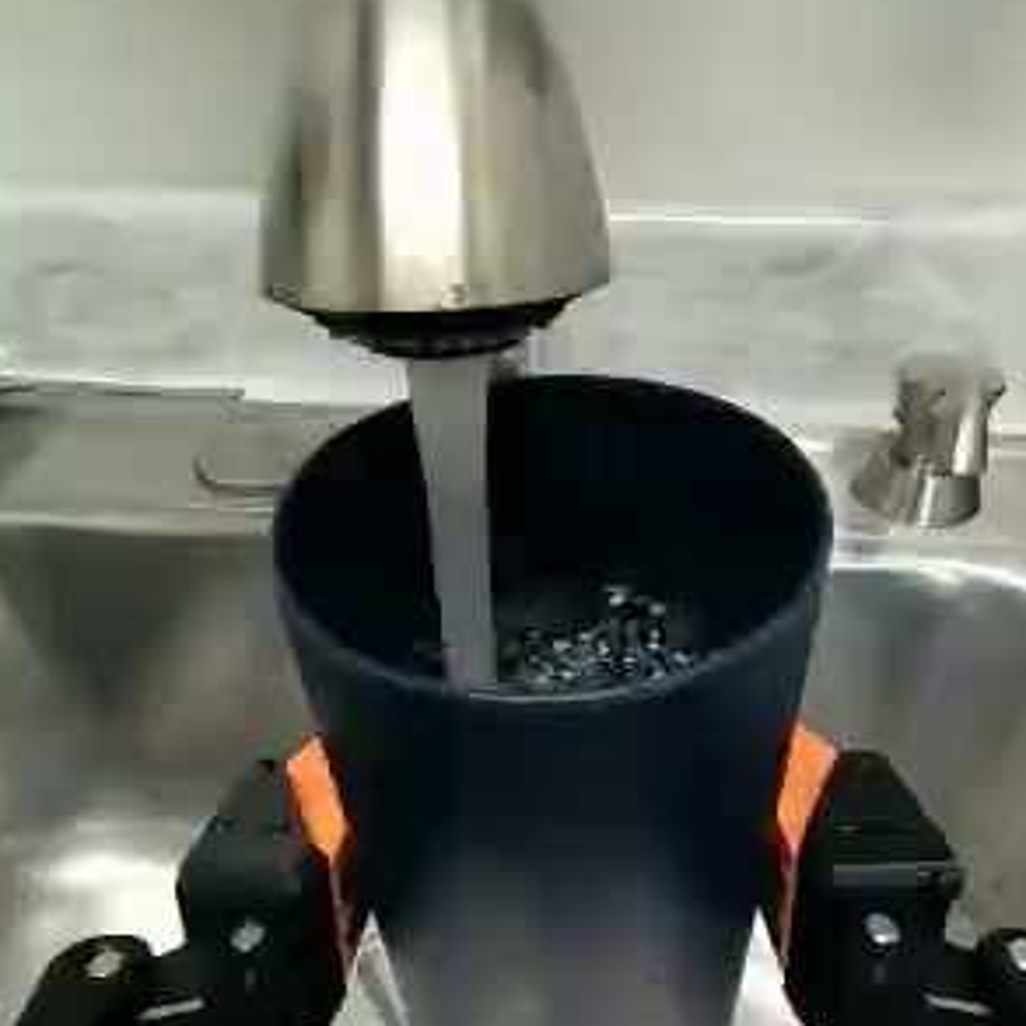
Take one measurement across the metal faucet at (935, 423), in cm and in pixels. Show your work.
Physical size ≈ 6.8 cm
Opposite edges: (907, 523), (955, 355)
Size in pixels = √((955 − 907)² + (523 − 355)²) = 175 px
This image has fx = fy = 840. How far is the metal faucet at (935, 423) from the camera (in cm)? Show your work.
Distance = focal length × physical size ÷ size in pixels = 840 × 6.8 ÷ 175 = 32.6 cm
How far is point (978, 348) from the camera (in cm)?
39.9
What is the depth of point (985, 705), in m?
0.34
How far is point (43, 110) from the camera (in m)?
0.40
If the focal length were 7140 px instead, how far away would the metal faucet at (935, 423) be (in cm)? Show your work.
Distance = focal length × physical size ÷ size in pixels = 7140 × 6.8 ÷ 175 = 277.4 cm
